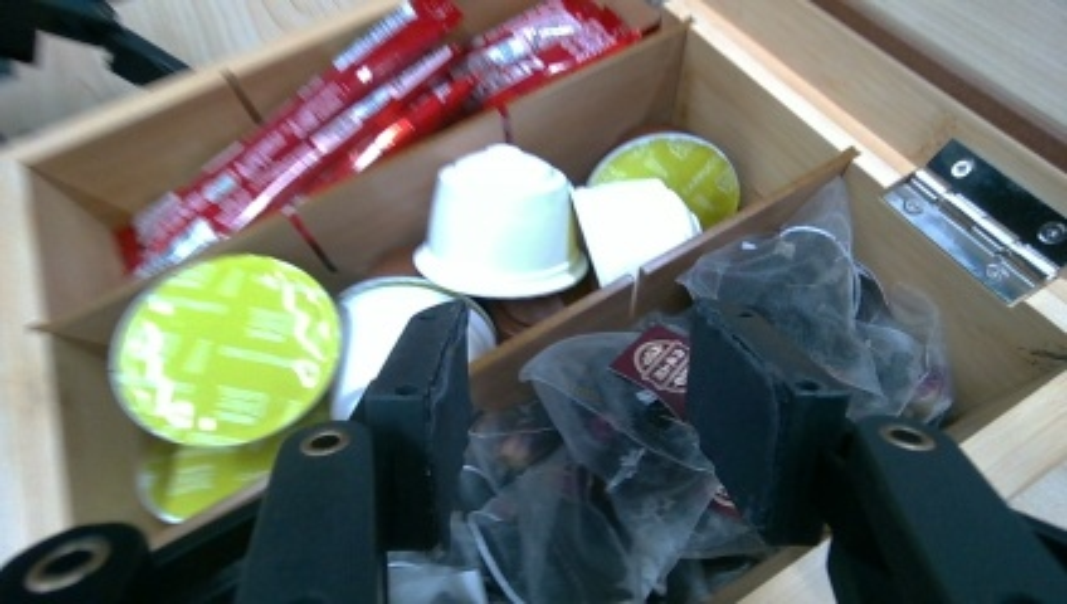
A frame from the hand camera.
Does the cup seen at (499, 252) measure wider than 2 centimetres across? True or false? true
